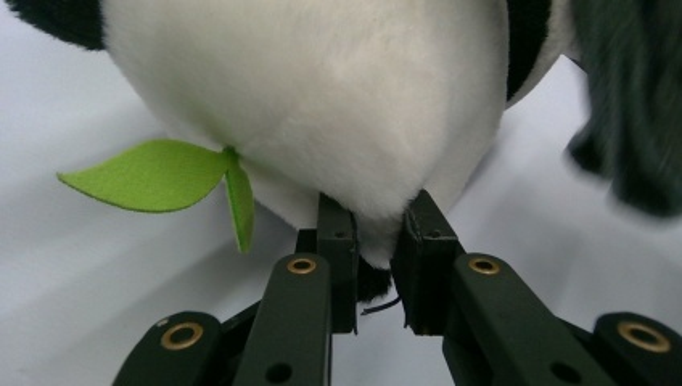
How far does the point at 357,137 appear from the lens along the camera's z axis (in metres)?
0.086

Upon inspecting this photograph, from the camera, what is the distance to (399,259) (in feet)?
0.303

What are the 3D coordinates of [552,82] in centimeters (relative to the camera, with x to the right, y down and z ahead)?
(22.6, -11.8, 37.1)

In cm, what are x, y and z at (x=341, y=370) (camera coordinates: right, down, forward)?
(0.0, 6.8, 13.3)

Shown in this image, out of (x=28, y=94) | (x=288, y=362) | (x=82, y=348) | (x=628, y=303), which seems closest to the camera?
(x=288, y=362)

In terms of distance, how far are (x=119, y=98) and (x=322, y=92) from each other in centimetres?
10.8

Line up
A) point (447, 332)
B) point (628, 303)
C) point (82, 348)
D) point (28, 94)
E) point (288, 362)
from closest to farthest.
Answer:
point (288, 362) → point (447, 332) → point (82, 348) → point (28, 94) → point (628, 303)

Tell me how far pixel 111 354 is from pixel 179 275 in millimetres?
30

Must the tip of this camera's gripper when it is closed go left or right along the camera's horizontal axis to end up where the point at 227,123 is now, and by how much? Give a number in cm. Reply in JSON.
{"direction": "left", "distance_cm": 4.0}

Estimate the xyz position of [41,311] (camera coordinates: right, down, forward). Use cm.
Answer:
(-9.2, 3.6, 10.6)

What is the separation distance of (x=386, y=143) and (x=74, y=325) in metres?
0.110

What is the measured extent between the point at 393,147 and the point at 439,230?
0.023 meters

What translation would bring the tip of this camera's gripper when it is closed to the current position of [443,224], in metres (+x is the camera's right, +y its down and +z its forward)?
(0.014, 0.000, -0.032)

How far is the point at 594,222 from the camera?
10.31 inches

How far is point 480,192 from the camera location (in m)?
0.223

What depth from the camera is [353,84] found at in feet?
0.320

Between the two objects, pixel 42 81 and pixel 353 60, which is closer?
pixel 353 60

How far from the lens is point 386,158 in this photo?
8.7 centimetres

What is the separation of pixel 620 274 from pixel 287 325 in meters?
0.279

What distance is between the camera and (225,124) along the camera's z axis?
0.305 ft

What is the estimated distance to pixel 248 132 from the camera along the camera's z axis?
9.2 centimetres

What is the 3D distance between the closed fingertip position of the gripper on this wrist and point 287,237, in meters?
0.053

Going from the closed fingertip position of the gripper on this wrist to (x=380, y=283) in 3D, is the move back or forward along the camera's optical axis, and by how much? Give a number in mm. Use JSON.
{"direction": "forward", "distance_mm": 39}

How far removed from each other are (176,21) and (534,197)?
0.244 m

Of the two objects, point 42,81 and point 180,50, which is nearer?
point 180,50

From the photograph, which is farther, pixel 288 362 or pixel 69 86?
pixel 69 86

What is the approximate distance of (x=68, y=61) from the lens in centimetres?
15.1
